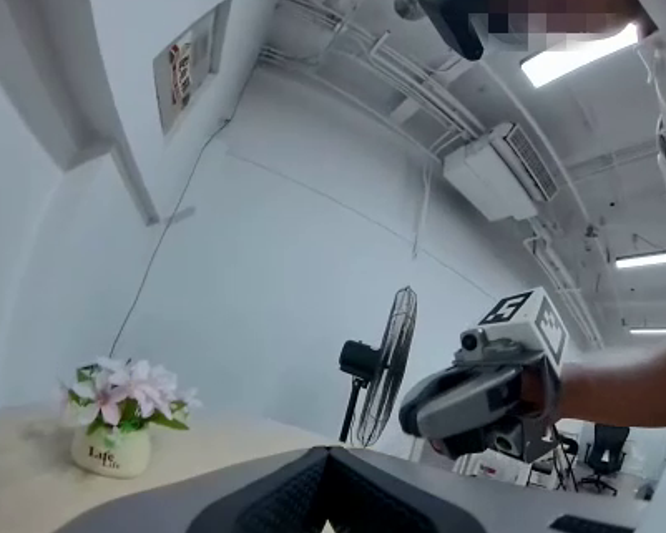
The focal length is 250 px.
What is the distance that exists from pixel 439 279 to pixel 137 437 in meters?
2.456

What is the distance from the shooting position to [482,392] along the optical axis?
15.5 cm

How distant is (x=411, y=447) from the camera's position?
181.8 cm

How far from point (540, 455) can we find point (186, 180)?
1885 millimetres

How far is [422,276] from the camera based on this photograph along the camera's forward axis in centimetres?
223.0

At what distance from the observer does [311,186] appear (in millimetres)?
1904

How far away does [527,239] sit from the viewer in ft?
8.674

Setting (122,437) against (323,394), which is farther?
(323,394)

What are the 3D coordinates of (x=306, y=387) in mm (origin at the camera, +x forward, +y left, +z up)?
(1577, 183, -831)

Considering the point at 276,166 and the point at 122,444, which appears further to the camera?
the point at 276,166

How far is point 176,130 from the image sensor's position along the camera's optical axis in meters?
1.046

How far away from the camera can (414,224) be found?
230.0cm

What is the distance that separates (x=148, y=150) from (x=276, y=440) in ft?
3.787

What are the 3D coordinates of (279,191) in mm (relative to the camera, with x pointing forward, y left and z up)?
(1783, 373, 540)

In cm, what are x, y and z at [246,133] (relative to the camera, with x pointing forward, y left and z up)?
(175.3, 61.7, 99.8)

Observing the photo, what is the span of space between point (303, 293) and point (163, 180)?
3.522ft

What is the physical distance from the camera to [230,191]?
1622 millimetres

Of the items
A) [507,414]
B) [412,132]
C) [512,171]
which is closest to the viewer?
[507,414]

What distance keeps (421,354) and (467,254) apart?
1261 millimetres

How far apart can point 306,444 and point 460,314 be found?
7.373 ft

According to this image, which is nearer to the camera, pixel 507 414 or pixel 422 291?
pixel 507 414

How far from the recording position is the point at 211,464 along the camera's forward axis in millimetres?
370

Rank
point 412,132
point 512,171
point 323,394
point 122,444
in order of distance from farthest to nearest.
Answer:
1. point 412,132
2. point 512,171
3. point 323,394
4. point 122,444
